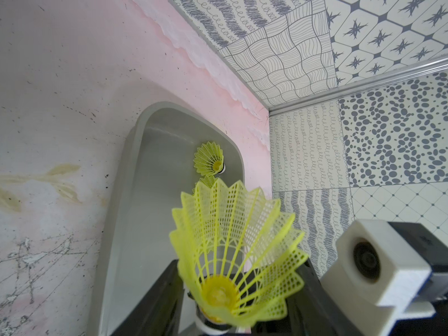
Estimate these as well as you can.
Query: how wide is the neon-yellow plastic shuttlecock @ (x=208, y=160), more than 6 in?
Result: No
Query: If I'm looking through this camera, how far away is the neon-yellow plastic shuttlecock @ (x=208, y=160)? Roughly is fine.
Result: 0.38 m
